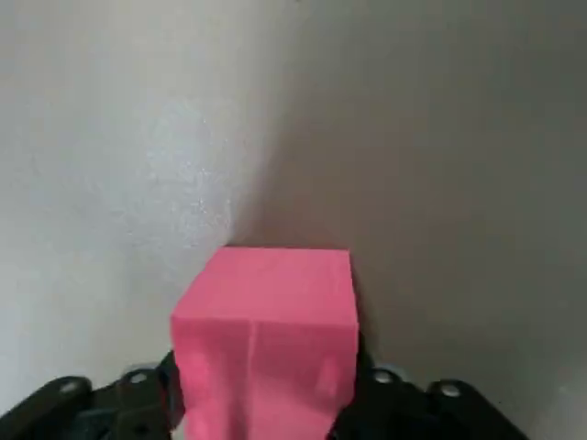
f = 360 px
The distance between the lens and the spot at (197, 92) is 146 mm.
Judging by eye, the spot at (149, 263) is 177 mm from the camera.
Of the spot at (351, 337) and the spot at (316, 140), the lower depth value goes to the spot at (351, 337).
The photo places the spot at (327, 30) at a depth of 132 mm.
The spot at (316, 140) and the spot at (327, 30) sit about 41 mm from each other.
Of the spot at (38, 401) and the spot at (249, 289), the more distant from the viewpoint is the spot at (249, 289).
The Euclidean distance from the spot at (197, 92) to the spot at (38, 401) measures 118 mm.
